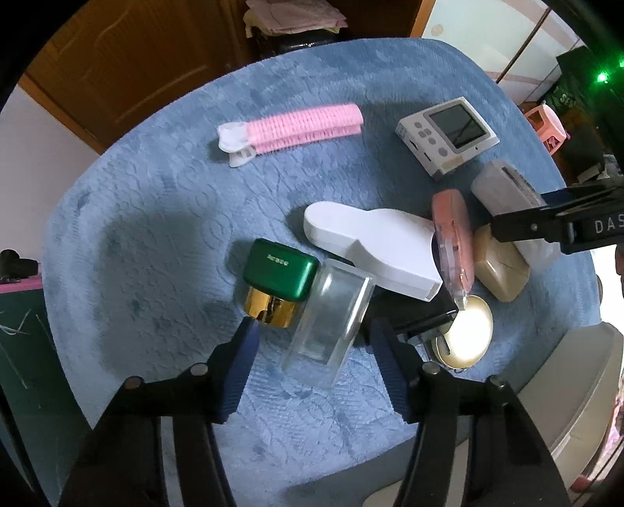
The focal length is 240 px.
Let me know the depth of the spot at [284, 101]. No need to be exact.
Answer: Approximately 172 millimeters
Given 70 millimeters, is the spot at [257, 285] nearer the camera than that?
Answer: No
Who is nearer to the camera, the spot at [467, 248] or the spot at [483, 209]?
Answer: The spot at [467, 248]
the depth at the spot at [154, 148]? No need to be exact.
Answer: Approximately 165 millimeters
